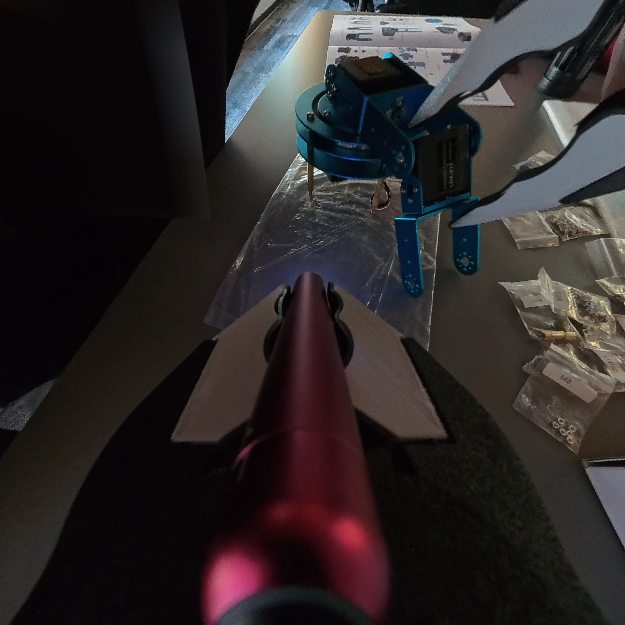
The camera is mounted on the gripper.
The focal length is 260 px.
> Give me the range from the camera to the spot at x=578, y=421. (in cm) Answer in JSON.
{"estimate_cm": 17.1}
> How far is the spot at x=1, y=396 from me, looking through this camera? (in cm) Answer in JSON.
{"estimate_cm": 23.9}
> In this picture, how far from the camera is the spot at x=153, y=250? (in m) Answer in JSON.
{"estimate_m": 0.248}
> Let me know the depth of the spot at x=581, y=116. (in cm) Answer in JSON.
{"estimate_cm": 36.1}
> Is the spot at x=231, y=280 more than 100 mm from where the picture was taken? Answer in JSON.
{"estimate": true}
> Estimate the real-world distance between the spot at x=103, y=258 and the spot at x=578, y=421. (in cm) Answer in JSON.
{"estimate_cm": 37.4}
